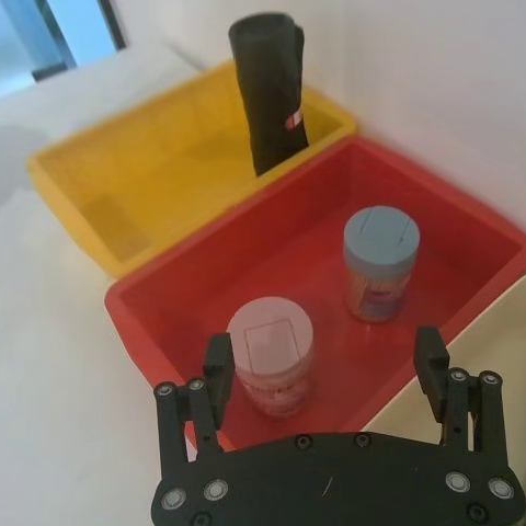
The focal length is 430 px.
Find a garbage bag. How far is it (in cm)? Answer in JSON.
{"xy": [269, 92], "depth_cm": 31.2}
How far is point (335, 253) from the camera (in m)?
0.370
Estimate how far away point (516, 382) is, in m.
0.295
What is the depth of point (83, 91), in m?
0.538
